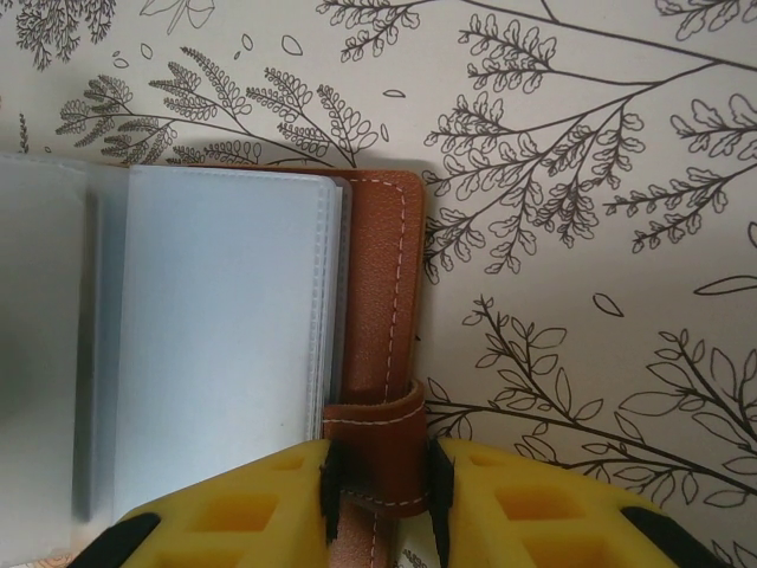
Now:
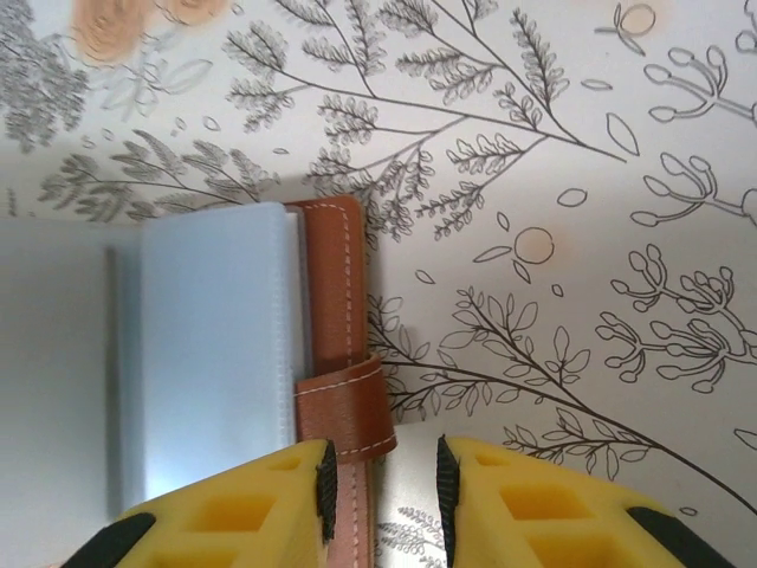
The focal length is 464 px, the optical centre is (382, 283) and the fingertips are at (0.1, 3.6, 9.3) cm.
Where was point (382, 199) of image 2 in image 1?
[548, 180]
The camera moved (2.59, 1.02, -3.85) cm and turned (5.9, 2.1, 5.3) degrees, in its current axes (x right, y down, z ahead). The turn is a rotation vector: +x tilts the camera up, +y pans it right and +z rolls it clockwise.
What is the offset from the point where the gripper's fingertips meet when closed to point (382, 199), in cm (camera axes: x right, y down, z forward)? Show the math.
Match in image 1: (548, 180)
Lens distortion: small
With the camera's turn undone = (548, 180) rotated by (-5.9, -2.1, -5.3) degrees = (518, 216)
Disparity in x = 518 − 382 = 136 px
Pixels from centre = 518 − 382 = 136 px
Depth = (focal length × move right − pixels from centre × move ahead) / disparity = (464 × 2.59 − 136 × (-3.85)) / 136 = (1201.76 − (-523.6)) / 136 = 1725.36 / 136 = 12.7 cm
Right of the camera = (x − centre x) × depth / focal length = (382 − 382) × 12.7 / 464 = 0.0 cm
Down from the camera = (y − centre y) × depth / focal length = (199 − 283) × 12.7 / 464 = -2.3 cm
From the fingertips = (right, down, depth) − fingertips = (0.0, -2.3, 12.7) − (0.1, 3.6, 9.3) = (-0.1, -5.9, 3.4) cm
Between the fingers? no
